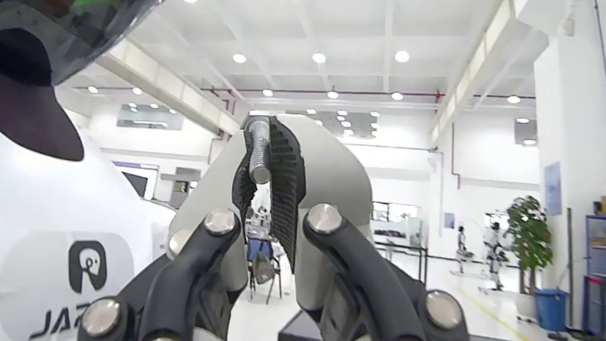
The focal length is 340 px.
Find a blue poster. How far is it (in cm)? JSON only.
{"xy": [550, 173], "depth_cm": 501.1}
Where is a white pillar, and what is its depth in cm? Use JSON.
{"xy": [597, 116], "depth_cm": 462.0}
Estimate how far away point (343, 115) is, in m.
9.17
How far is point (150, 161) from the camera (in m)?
8.54
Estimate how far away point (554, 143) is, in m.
4.94
